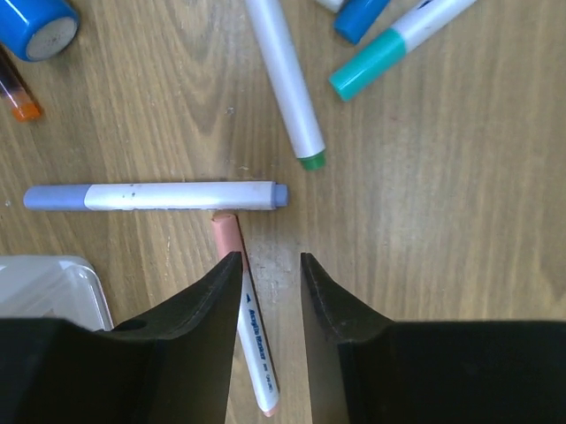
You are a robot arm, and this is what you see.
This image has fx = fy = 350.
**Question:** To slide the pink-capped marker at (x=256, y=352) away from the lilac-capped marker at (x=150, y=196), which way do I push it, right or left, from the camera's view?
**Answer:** right

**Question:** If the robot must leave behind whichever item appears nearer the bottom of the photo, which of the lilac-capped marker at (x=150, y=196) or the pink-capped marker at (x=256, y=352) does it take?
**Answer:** the lilac-capped marker

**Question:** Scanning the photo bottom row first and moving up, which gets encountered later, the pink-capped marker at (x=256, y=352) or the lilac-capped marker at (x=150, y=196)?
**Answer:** the lilac-capped marker

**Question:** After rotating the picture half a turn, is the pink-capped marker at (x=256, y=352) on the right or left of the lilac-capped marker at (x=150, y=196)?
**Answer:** left

